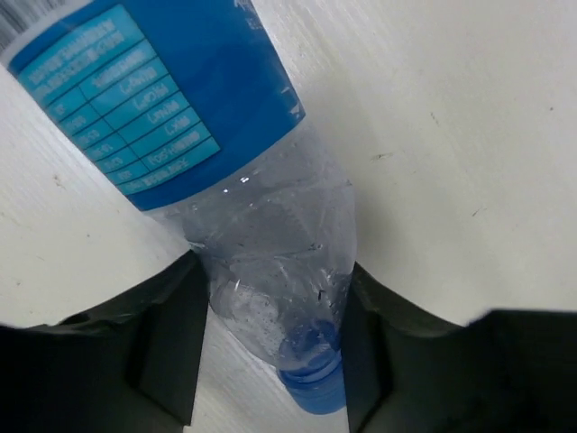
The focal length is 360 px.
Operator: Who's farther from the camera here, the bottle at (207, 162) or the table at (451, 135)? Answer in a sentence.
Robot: For the bottle at (207, 162) versus the table at (451, 135), the deeper object is the table.
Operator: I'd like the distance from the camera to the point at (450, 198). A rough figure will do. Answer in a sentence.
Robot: The range from the camera to the point at (450, 198) is 6 inches.
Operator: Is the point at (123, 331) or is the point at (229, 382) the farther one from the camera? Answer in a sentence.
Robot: Between the point at (123, 331) and the point at (229, 382), the greater distance from the camera belongs to the point at (229, 382).
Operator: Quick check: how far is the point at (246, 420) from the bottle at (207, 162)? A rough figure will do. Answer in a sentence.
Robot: In the real scene, the point at (246, 420) and the bottle at (207, 162) are separated by 6 inches, point to point.
